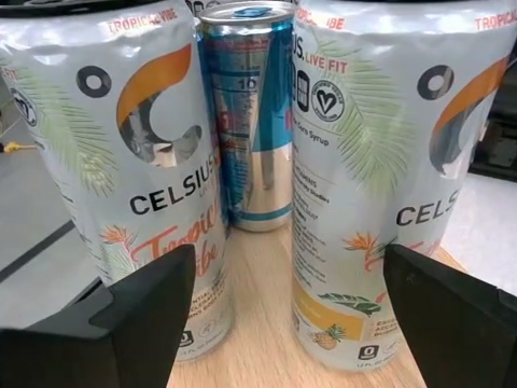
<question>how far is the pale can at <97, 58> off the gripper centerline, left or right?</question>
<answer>left by 4.8 cm</answer>
